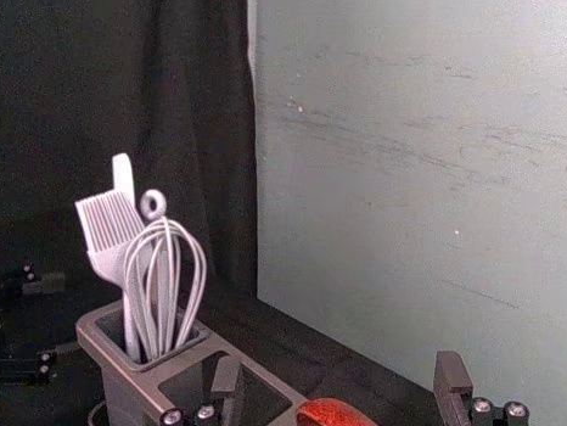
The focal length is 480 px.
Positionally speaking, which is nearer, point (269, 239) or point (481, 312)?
point (481, 312)

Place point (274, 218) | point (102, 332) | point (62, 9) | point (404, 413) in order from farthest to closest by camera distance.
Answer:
point (274, 218) > point (62, 9) > point (404, 413) > point (102, 332)

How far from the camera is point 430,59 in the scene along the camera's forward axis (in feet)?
2.24

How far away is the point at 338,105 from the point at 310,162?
0.13 meters

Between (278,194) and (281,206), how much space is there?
0.085 feet

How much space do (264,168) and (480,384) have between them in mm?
555

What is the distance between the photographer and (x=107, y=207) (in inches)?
11.23

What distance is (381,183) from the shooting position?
2.627 ft

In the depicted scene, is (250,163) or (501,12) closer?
(501,12)

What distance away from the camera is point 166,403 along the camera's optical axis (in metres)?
0.26

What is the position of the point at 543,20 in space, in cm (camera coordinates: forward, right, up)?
(57.3, 32.6, 24.2)

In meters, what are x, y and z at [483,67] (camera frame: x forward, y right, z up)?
(0.637, 0.276, 0.200)

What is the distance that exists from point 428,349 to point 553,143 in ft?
1.37

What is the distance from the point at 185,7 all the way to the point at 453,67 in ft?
1.54

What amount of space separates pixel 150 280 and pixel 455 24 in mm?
570

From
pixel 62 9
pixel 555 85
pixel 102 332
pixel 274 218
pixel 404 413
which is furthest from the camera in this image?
pixel 274 218

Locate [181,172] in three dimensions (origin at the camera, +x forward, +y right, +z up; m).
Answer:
(0.950, -0.199, 0.081)

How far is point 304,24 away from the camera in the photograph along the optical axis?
808 millimetres

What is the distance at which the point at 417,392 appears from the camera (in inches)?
18.85

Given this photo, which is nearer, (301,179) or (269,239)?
(301,179)

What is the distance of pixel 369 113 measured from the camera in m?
0.78

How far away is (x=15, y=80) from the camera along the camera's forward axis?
73.0 cm

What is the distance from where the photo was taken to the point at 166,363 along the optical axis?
0.28m
